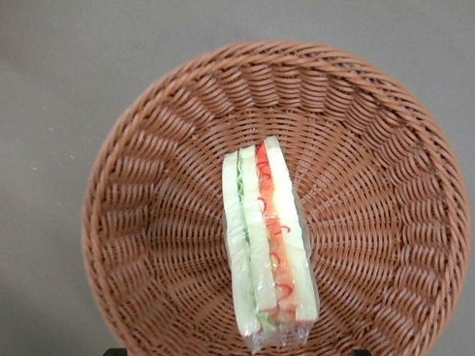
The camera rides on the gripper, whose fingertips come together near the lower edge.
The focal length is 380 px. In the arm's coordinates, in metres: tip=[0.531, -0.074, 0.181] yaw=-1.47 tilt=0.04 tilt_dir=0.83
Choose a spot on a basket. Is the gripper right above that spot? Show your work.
Basket: pixel (374, 191)
Where the gripper would land: (251, 313)
Error right in the picture ≈ 0.098 m
Error up in the picture ≈ 0.065 m
Picture right, in the arm's axes = (cos(yaw), sin(yaw)) = (cos(-1.47), sin(-1.47)) = (0.101, -0.995)
Picture up, in the arm's axes = (-sin(yaw), cos(yaw)) = (0.995, 0.101)
Move = error right * picture right + error up * picture up = 0.098 * (0.101, -0.995) + 0.065 * (0.995, 0.101) = (0.075, -0.091) m
Target = tip + move = (0.531, -0.074) + (0.075, -0.091) = (0.606, -0.165) m
Distance to move = sqrt(0.075^2 + (-0.091)^2) = 0.118 m
Lined up (within 0.02 m)? 0.118 >= 0.02, so no
